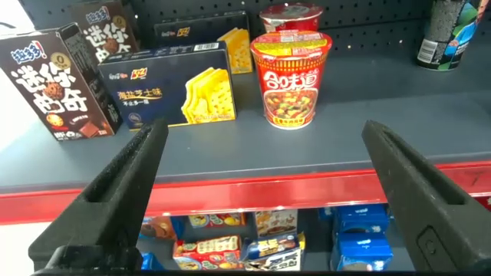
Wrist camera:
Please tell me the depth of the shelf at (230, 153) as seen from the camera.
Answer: Roughly 30.1 centimeters from the viewpoint.
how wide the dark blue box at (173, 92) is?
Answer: That'd be about 10.0 centimeters.
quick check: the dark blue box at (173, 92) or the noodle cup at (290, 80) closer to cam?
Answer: the noodle cup
